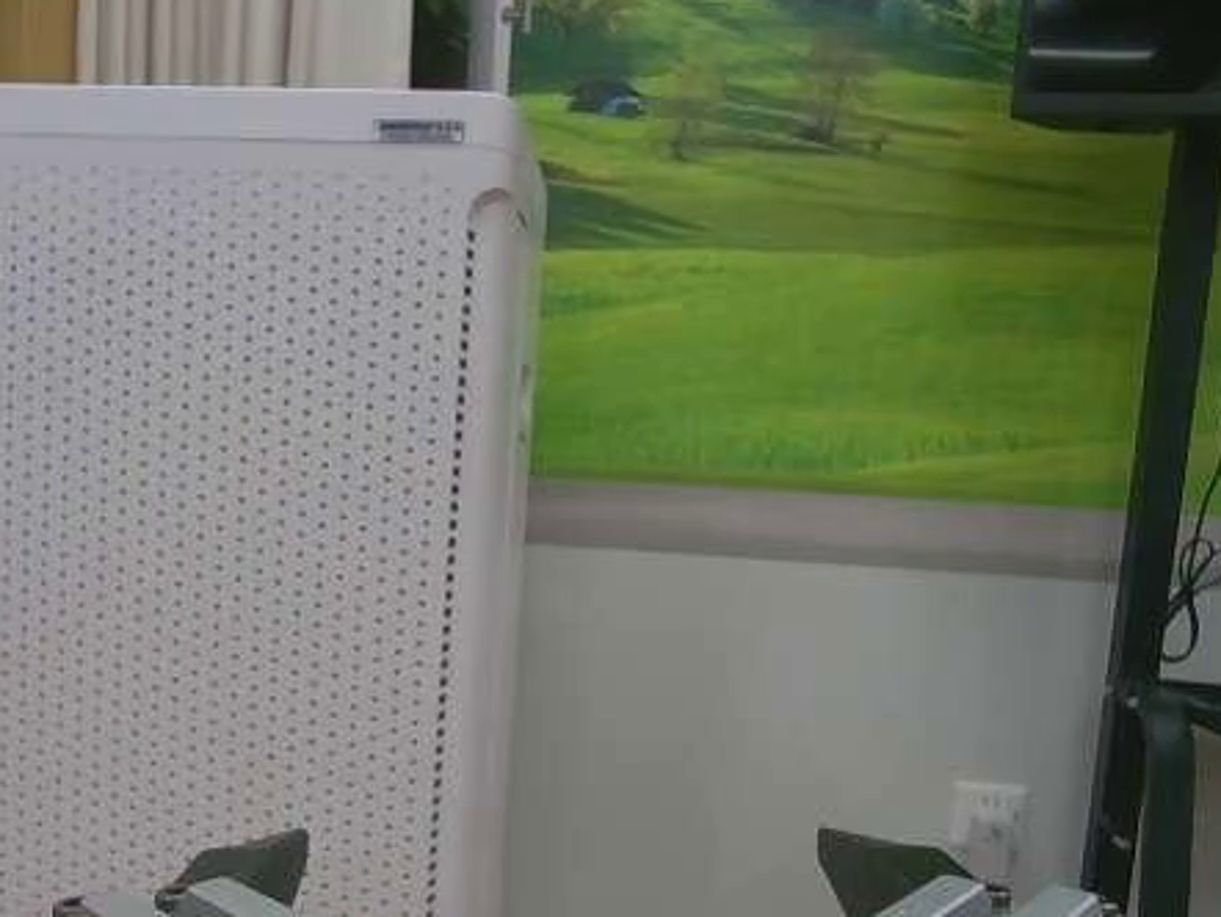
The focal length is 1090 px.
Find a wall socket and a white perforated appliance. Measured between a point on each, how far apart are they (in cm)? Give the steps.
Wall socket: pixel (987, 827), depth ≈ 131.8 cm
White perforated appliance: pixel (194, 338), depth ≈ 86.3 cm
Gap across the image ≈ 96.0 cm
Depth gap = 131.8 - 86.3 = 45.5 cm
Total distance = √(gap across the image² + depth gap²) = √(96.0² + 45.5²) = 106.2 cm
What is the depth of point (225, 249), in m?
0.85
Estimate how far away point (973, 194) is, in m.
1.26
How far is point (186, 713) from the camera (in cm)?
89.4
